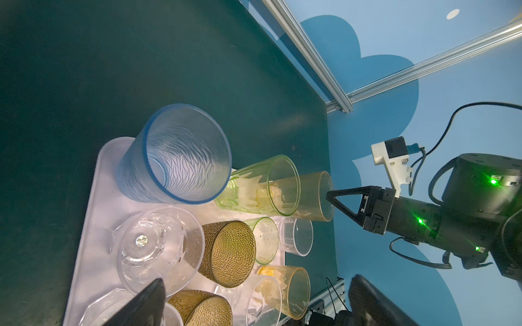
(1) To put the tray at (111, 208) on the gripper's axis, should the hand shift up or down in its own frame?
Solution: Down
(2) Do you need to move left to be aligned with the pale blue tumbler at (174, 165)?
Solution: Yes
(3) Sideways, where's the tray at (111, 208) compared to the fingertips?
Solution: Left: 17.2 cm
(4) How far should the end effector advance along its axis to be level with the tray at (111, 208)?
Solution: 12.1 cm
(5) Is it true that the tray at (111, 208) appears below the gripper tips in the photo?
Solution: No
